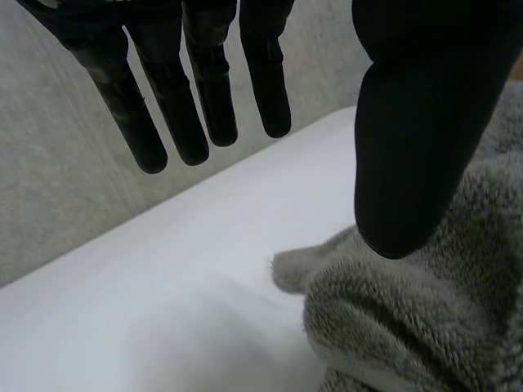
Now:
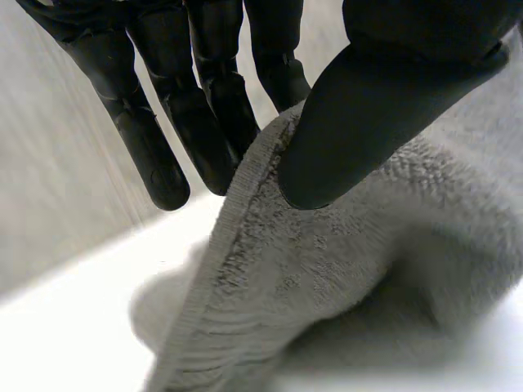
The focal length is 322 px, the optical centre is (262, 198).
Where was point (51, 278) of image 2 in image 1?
[45, 269]
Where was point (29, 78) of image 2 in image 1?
[13, 61]
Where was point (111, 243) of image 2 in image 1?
[106, 233]
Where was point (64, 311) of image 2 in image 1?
[53, 309]
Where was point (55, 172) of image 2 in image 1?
[46, 160]
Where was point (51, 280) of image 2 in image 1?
[44, 271]
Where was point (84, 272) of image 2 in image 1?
[77, 264]
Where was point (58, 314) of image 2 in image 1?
[46, 312]
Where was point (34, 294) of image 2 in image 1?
[27, 286]
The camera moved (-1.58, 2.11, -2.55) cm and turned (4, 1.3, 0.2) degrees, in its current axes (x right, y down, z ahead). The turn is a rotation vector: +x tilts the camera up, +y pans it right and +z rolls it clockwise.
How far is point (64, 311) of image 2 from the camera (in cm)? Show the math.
In image 1: (53, 309)
Lens distortion: small
Corrected for the turn = (53, 309) rotated by (-4, -1.3, -0.2) degrees = (37, 338)
Parallax in x = 37 - 64 = -27 px
Pixels from centre = 37 - 262 = -225 px
Depth = (focal length × move right - pixels from centre × move ahead) / parallax = (322 × (-1.58) - (-225) × (-2.55)) / (-27) = (-508.76 - 573.75) / (-27) = -1082.51 / (-27) = 40.1 cm
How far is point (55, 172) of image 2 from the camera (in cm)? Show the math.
In image 1: (46, 160)
Lens distortion: small
Corrected for the turn = (46, 160) rotated by (-4, -1.3, -0.2) degrees = (36, 183)
Parallax in x = 36 - 55 = -19 px
Pixels from centre = 36 - 262 = -226 px
Depth = (focal length × move right - pixels from centre × move ahead) / parallax = (322 × (-1.58) - (-226) × (-2.55)) / (-19) = (-508.76 - 576.3) / (-19) = -1085.06 / (-19) = 57.1 cm
